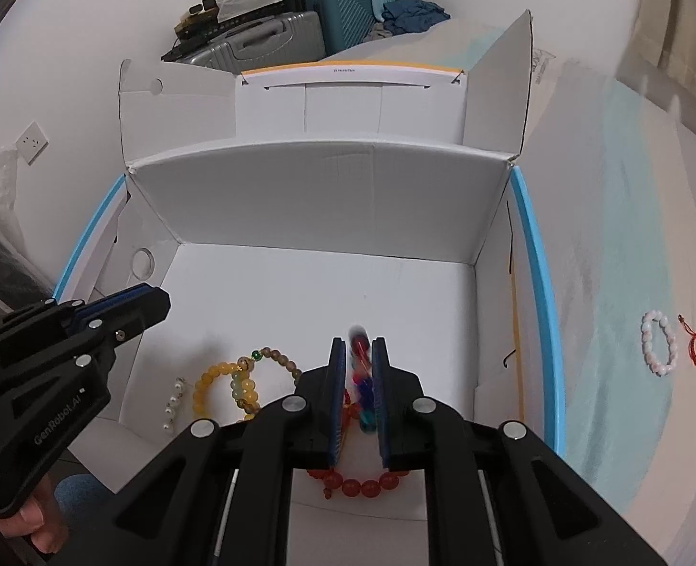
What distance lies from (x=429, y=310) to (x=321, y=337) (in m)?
0.092

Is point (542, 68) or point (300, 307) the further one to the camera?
point (542, 68)

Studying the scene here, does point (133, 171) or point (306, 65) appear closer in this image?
point (133, 171)

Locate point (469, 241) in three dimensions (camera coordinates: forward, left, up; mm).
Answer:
(229, -101, 35)

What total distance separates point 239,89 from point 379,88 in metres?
0.217

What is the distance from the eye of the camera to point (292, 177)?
0.206 meters

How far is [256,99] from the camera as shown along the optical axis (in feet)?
1.199

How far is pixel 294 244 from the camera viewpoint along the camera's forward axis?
0.277m

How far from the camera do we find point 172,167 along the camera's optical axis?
20.7 centimetres

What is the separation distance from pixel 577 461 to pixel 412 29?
1.144m

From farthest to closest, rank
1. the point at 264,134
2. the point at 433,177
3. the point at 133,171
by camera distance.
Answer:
the point at 264,134 → the point at 133,171 → the point at 433,177

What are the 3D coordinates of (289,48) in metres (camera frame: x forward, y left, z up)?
(0.615, 0.171, 0.650)

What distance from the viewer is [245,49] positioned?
1.739 ft

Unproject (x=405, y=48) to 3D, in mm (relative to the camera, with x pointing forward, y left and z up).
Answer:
(610, -153, 646)

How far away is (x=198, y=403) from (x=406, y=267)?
0.221 meters

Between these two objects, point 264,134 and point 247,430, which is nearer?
point 247,430

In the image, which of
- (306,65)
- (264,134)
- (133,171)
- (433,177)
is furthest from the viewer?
(264,134)

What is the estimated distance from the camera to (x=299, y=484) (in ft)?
0.586

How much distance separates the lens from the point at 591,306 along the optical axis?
21.3cm

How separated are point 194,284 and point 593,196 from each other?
1.686 feet

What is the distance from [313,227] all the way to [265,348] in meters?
0.110

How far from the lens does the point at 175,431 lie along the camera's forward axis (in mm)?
203

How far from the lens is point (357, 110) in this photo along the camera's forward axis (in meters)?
0.356
